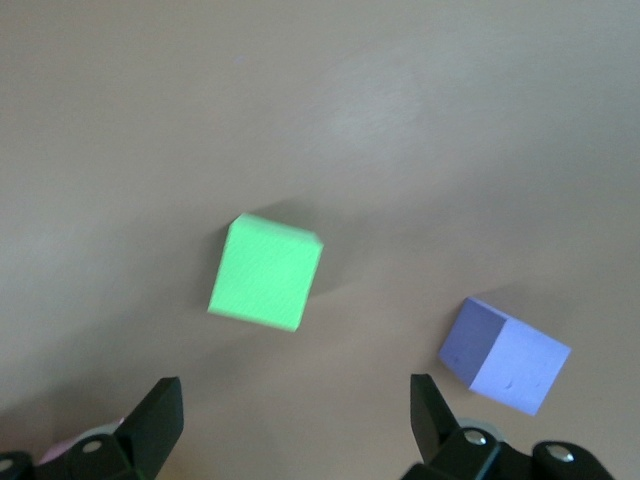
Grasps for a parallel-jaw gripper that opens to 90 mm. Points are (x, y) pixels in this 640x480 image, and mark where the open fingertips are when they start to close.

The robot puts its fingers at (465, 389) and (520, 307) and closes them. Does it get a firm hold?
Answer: Yes

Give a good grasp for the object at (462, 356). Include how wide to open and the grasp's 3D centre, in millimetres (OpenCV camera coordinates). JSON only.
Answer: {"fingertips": [[455, 384], [542, 318]], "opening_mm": 90, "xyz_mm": [145, 90, 315]}

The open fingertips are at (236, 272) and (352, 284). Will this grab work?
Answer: No

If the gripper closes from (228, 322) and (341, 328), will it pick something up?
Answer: No

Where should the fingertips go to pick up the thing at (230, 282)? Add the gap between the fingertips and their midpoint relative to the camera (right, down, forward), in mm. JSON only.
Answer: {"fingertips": [[210, 254], [320, 281]], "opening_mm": 82, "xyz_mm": [-41, 19, 281]}

